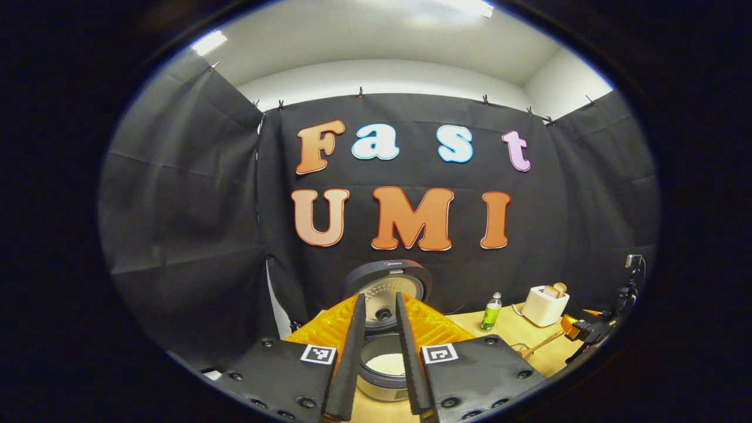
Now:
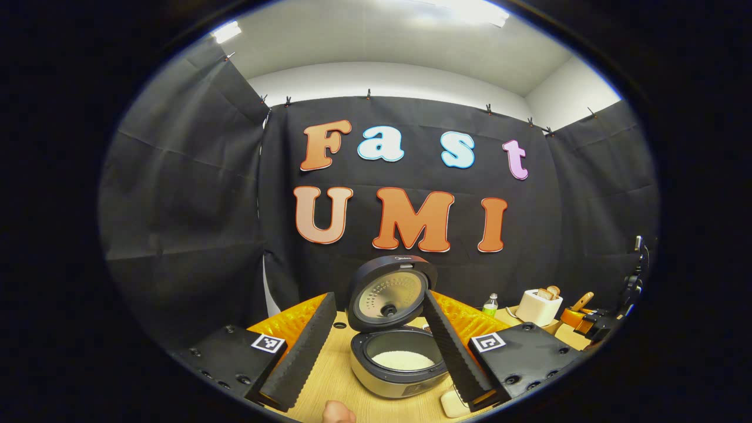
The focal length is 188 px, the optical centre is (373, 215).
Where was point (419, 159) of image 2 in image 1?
[415, 156]
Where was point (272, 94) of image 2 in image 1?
[264, 98]
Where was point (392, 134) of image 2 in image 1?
[386, 132]
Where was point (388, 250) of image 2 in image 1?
[388, 250]
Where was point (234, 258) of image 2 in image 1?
[237, 264]
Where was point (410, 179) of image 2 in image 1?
[407, 177]
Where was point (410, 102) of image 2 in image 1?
[403, 97]
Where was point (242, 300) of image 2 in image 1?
[248, 305]
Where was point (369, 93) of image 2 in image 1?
[361, 91]
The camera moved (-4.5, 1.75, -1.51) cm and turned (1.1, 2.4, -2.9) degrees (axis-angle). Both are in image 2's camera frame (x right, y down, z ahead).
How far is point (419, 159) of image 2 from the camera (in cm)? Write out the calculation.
Match in image 1: (415, 156)
Lens distortion: too large to triangulate
Depth by eye: about 86.8 cm
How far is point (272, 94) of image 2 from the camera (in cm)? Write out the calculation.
Match in image 1: (264, 98)
Lens distortion: too large to triangulate
Depth by eye: about 96.6 cm
